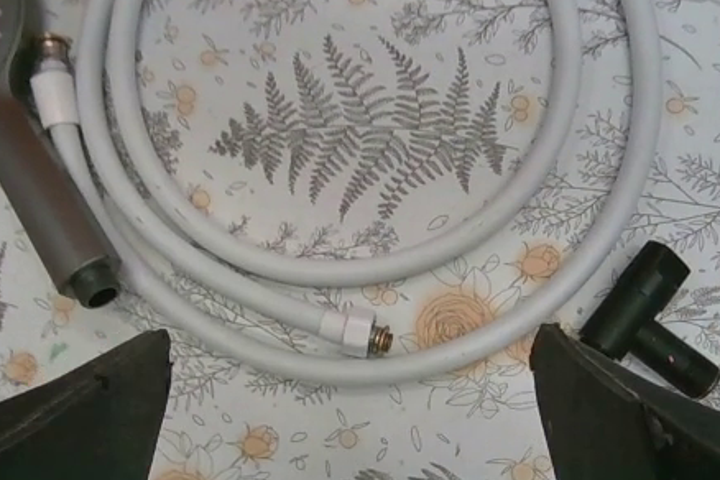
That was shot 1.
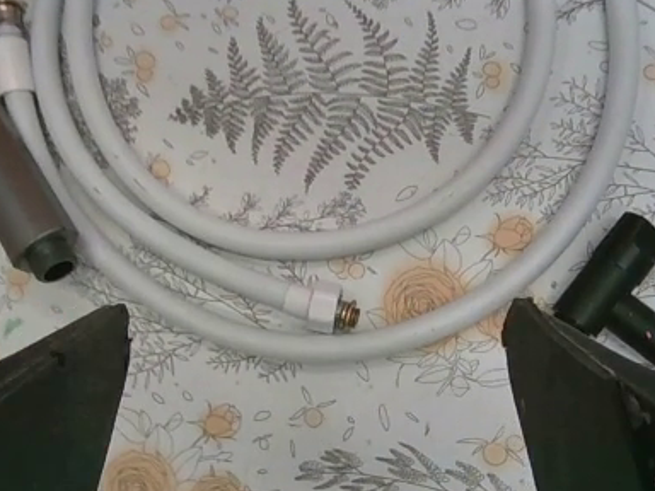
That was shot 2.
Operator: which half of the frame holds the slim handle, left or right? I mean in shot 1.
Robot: Left
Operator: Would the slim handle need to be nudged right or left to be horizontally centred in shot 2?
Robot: Right
